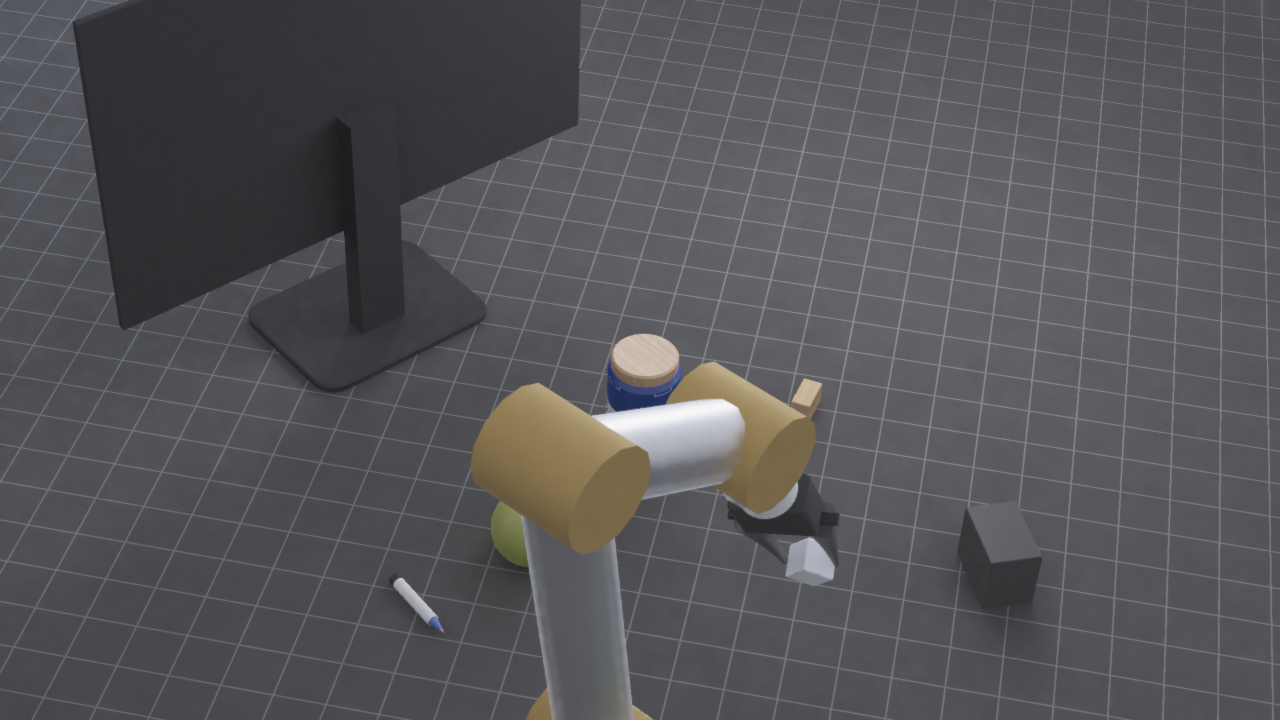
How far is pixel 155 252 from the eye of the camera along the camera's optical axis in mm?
2168

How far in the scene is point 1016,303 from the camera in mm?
2490

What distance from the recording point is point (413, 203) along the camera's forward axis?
8.483 feet

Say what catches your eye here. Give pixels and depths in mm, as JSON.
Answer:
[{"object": "marker", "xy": [415, 601], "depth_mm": 2109}, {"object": "cube", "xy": [809, 563], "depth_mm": 1991}]

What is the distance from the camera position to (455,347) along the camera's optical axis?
2.399m

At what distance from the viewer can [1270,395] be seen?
2.390 meters

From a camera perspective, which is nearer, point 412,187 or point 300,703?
point 300,703

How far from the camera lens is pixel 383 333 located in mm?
2397

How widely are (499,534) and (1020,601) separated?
504 millimetres

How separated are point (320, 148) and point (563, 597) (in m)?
0.765

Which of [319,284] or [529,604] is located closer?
[529,604]

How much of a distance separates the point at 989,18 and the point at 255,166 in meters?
1.141

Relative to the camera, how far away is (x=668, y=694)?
6.723ft

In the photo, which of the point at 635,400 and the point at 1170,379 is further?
the point at 1170,379

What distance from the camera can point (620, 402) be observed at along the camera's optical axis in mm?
2203

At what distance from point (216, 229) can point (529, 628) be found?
505mm

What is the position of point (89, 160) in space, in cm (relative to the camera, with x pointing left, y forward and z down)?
(64.7, 262.4, -23.5)

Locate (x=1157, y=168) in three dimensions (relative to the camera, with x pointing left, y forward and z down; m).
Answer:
(-0.624, 2.691, -0.231)
